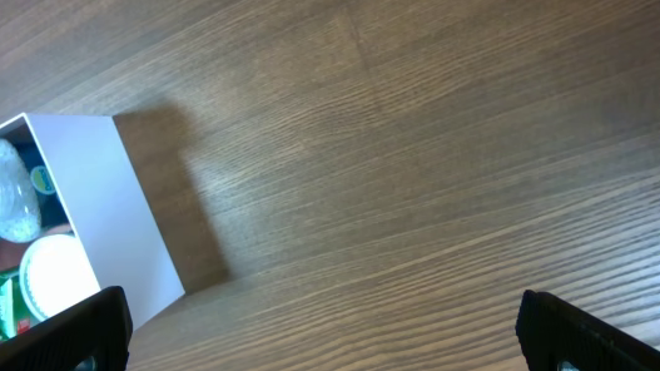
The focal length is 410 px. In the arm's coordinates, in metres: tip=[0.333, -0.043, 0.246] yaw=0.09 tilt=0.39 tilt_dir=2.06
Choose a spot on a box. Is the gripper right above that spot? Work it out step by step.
Box: pixel (78, 141)
Spot straight below the gripper: (384, 180)
Gap right in the picture: about -0.258 m
Gap up in the picture: about 0.032 m
Picture right, in the arm's axes = (cos(yaw), sin(yaw)) = (cos(0.09), sin(0.09)) = (0.996, 0.090)
Picture up, in the arm's axes = (-sin(yaw), cos(yaw)) = (-0.090, 0.996)
Move = gap right * picture right + gap up * picture up = -0.258 * (0.996, 0.090) + 0.032 * (-0.090, 0.996) = (-0.260, 0.009) m
New position = tip + move = (0.333, -0.043) + (-0.260, 0.009) = (0.073, -0.034) m
Length of the move = sqrt((-0.260)^2 + 0.009^2) = 0.260 m
Lined up (within 0.02 m)? 0.260 >= 0.02, so no
